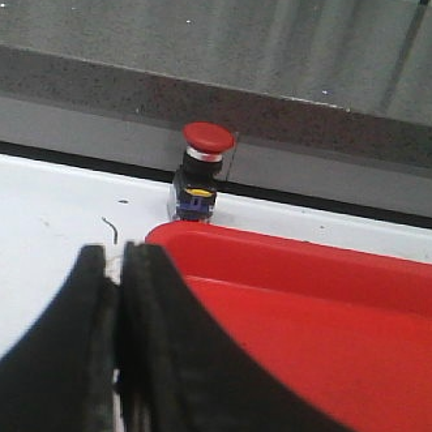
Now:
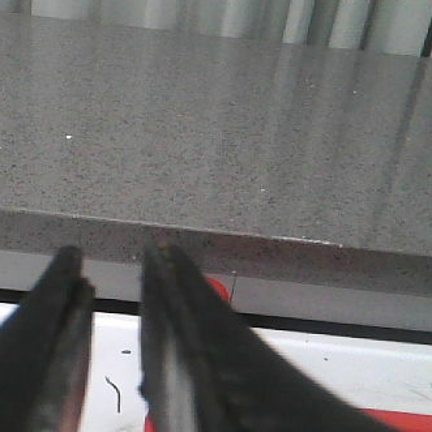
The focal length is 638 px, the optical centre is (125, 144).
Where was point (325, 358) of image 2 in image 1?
[322, 226]
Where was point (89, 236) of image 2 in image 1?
[94, 84]
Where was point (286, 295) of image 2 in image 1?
[287, 163]
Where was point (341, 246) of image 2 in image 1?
[348, 110]
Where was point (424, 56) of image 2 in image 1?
[423, 4]
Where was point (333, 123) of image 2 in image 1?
[337, 33]
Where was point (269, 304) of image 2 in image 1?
[269, 172]
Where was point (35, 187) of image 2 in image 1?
[40, 35]
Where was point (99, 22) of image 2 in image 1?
out of view
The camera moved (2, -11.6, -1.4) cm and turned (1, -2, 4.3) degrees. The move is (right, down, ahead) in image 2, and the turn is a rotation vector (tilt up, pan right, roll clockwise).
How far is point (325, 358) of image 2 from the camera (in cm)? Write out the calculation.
Same point in image 1: (322, 226)
Lens distortion: small
Corrected for the turn = (322, 226) rotated by (-1, 2, -4.3) degrees = (353, 222)
Shift in y = 222 − 358 = -136 px
Pixels from centre = 222 − 144 = 78 px
Depth = (focal length × move down − pixels from centre × move ahead) / shift = (638 × (-11.6) − 78 × (-1.4)) / (-136) = (-7400.8 − (-109.2)) / (-136) = -7291.6 / (-136) = 53.6 cm
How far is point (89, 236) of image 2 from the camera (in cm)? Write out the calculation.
Same point in image 1: (94, 84)
Lens distortion: small
Corrected for the turn = (94, 84) rotated by (-1, 2, -4.3) degrees = (112, 97)
Shift in y = 97 − 236 = -139 px
Pixels from centre = 97 − 144 = -47 px
Depth = (focal length × move down − pixels from centre × move ahead) / shift = (638 × (-11.6) − (-47) × (-1.4)) / (-139) = (-7400.8 − 65.8) / (-139) = -7466.6 / (-139) = 53.7 cm
